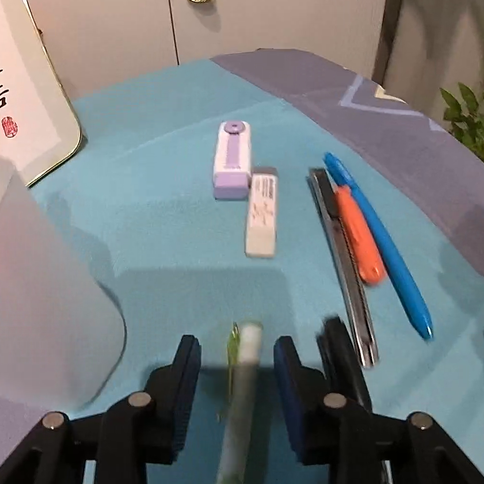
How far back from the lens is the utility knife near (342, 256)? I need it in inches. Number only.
6
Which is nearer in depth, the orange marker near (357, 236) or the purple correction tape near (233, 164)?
orange marker
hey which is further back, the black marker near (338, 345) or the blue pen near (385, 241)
blue pen
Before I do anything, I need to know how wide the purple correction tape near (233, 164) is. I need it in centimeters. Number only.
2
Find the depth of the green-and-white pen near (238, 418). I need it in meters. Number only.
0.11
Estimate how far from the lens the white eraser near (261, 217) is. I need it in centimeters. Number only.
16
